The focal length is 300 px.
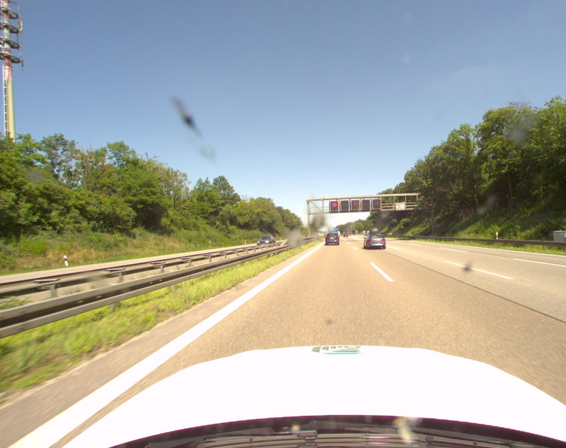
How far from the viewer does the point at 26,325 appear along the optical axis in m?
4.14

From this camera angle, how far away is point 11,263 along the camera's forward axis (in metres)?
27.9

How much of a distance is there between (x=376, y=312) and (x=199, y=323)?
10.3 ft

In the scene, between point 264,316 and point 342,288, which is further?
point 342,288

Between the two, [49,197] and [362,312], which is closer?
[362,312]

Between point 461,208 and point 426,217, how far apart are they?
1721 cm

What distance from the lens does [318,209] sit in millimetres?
54889

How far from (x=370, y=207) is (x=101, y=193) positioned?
40523 millimetres

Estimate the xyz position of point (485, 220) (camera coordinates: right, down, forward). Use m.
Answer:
(27.03, -0.54, 36.30)

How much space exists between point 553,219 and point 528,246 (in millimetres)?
5828

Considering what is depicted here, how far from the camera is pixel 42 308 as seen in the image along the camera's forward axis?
14.2 feet

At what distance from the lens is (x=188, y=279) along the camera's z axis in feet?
26.3

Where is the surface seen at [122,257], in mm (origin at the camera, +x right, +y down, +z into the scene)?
(-18298, 3916, 38971)

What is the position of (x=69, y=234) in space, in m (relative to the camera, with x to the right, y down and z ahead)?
(-22.90, 1.24, 37.59)

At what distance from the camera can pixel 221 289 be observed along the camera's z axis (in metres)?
8.35

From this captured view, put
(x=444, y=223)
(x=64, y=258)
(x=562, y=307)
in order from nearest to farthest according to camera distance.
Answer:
(x=562, y=307) < (x=64, y=258) < (x=444, y=223)

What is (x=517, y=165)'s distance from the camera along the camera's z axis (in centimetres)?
3397

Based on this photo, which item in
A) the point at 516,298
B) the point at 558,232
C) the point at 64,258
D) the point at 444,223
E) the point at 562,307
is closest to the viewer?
the point at 562,307

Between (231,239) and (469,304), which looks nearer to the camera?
(469,304)

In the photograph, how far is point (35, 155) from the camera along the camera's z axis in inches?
1791

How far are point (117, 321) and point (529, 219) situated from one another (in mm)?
36897

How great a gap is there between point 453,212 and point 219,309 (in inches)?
2206

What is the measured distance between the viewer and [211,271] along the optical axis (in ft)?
30.5
